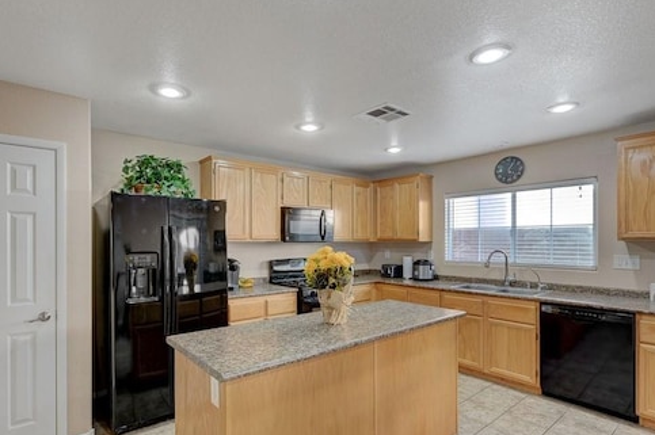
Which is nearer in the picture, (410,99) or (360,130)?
(410,99)

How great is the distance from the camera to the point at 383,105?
9.35ft

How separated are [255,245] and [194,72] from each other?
2.46 m

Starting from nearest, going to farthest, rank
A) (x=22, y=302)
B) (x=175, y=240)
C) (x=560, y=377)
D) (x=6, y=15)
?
(x=6, y=15) < (x=22, y=302) < (x=175, y=240) < (x=560, y=377)

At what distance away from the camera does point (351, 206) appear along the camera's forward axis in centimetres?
507

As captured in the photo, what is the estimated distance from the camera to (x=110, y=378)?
2.48 metres

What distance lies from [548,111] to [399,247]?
2692mm

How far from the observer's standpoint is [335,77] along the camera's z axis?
92.9 inches

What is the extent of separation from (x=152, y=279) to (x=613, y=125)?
418cm

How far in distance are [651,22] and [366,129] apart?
6.35 ft

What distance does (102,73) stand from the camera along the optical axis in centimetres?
216

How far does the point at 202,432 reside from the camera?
1.52 meters

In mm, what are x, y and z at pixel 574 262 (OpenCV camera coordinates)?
(2447, 467, 3892)

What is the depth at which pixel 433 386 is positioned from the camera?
241 centimetres

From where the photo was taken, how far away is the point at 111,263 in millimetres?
2506

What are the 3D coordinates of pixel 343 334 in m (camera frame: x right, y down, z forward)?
(0.08, 0.63, 1.93)

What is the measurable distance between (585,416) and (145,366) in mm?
3526

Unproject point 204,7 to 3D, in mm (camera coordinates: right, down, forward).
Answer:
(-557, -927, 1617)

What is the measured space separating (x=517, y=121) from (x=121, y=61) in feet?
10.1

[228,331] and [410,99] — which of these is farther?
[410,99]

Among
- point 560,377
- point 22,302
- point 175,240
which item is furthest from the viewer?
point 560,377

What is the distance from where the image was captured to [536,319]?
11.4 feet

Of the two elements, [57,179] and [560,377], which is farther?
[560,377]
